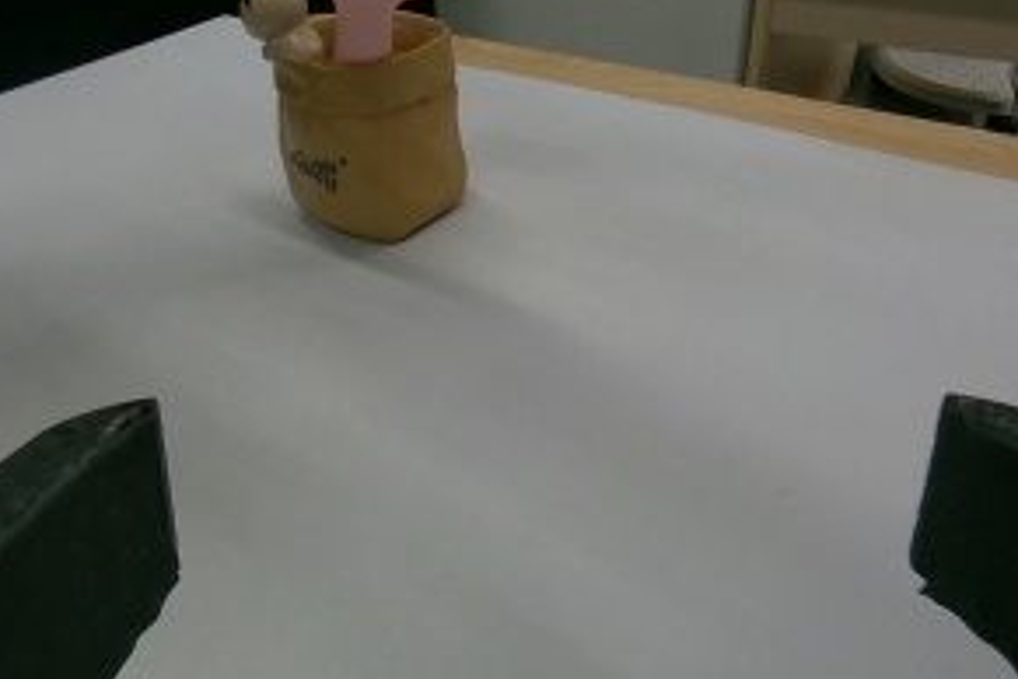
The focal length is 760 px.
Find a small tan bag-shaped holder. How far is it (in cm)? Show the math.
Position in the image: (369, 117)
Endpoints: (280, 135), (458, 121)
Size in the image = sqrt((458 - 280)^2 + (135 - 121)^2) = 179 px
Actual size ≈ 7.6 cm
Distance from the camera = focal length * actual size / size in the image = 760 * 7.6 / 179 = 32.3 cm
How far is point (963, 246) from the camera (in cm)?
29.3
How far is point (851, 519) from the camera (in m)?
0.201
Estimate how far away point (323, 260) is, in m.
0.328
